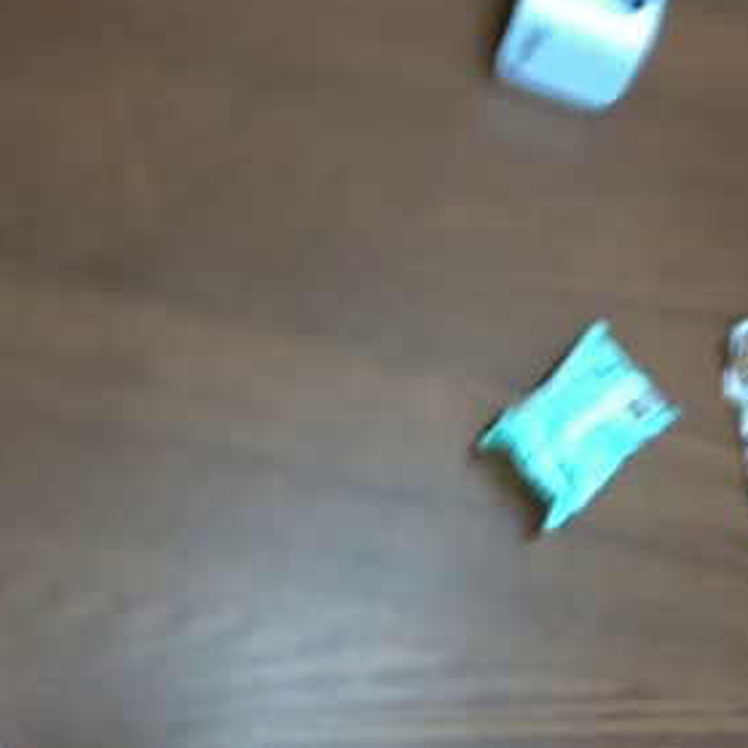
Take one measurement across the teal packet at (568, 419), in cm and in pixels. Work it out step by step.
True size ≈ 6.7 cm
Edges: (539, 389), (615, 468)
Size in the image = √((615 - 539)² + (468 - 389)²) = 110 px
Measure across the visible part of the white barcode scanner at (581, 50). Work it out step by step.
True size ≈ 9.6 cm
Edges: (500, 50), (647, 50)
Size in the image = 647 - 500 = 147 px
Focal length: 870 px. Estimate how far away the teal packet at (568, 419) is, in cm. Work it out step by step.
Depth = focal length · true size / size in the image = 870 · 6.7 / 110 = 53.0 cm
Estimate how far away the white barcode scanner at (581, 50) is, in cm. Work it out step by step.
Depth = focal length · true size / size in the image = 870 · 9.6 / 147 = 56.8 cm
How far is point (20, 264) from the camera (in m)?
0.470
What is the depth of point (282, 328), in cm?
50.2
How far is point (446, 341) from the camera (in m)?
0.529
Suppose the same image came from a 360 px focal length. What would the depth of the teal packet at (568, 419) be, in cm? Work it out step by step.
Depth = focal length · true size / size in the image = 360 · 6.7 / 110 = 21.9 cm
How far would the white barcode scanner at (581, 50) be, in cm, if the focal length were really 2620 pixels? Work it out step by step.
Depth = focal length · true size / size in the image = 2620 · 9.6 / 147 = 171.1 cm
